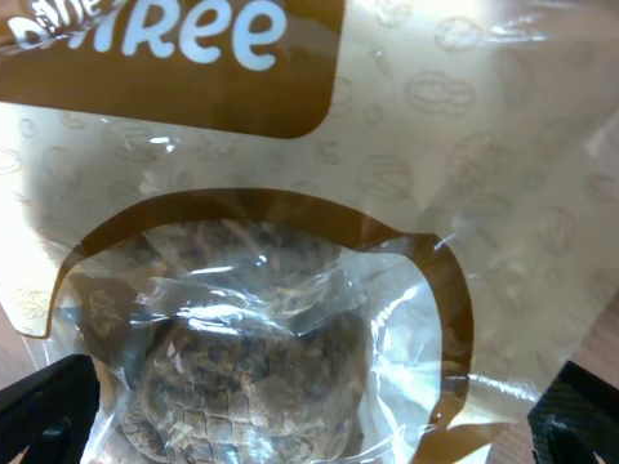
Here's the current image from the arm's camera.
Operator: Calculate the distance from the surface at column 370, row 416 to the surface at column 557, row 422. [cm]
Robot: Just about 3.9 centimetres.
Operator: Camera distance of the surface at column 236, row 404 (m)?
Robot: Depth: 0.091 metres.
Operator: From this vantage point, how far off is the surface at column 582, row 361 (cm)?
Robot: Looks like 11.6 centimetres.
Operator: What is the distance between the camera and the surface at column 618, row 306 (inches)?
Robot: About 4.3 inches from the camera.
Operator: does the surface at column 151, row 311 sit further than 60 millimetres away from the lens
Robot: yep
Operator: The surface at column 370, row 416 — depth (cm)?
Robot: That's 9.6 centimetres.
